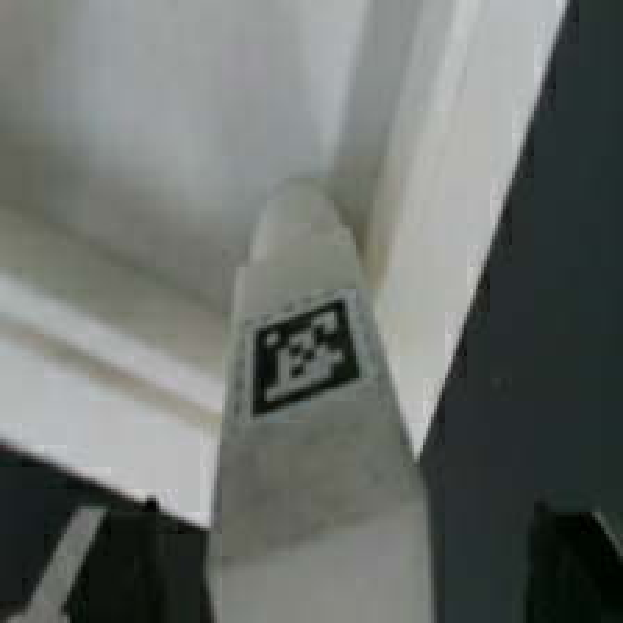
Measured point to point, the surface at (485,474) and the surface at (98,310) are 15.1 cm apart.
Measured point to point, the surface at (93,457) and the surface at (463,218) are 11.5 cm apart.
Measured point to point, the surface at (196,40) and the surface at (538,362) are 14.2 cm apart.
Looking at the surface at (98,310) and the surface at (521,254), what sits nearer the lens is the surface at (98,310).
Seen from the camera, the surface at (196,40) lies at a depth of 13.3 cm.
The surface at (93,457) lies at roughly 13.1 cm from the camera.
